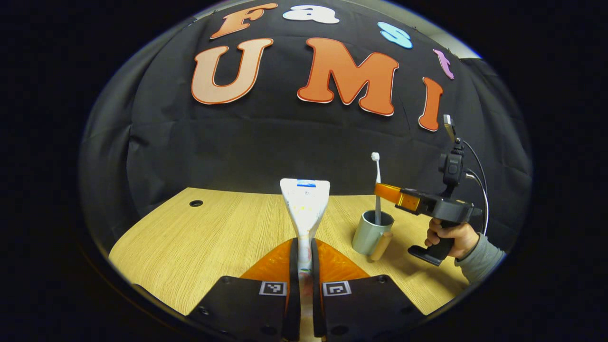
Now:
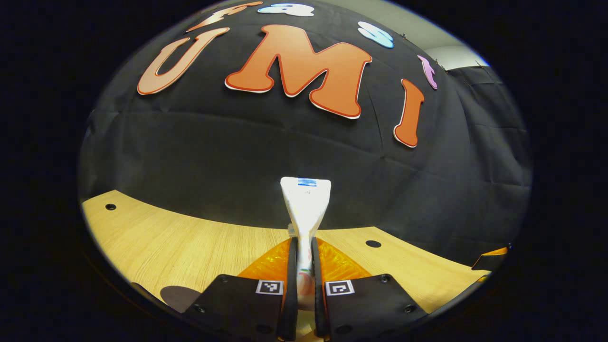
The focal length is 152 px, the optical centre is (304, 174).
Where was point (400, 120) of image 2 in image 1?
[423, 112]
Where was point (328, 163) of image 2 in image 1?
[373, 147]
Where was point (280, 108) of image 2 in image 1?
[338, 112]
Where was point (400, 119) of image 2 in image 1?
[423, 110]
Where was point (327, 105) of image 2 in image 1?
[371, 108]
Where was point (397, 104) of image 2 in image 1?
[420, 99]
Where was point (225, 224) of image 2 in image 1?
hidden
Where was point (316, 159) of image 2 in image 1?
[365, 144]
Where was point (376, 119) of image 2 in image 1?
[404, 113]
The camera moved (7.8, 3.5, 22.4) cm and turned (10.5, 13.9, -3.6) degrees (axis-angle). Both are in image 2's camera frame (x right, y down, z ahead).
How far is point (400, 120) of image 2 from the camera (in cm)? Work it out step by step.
In image 1: (423, 112)
Lens distortion: too large to triangulate
Estimated depth ≈ 48.5 cm
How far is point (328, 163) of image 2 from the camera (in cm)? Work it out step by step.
In image 1: (373, 147)
Lens distortion: too large to triangulate
Estimated depth ≈ 46.8 cm
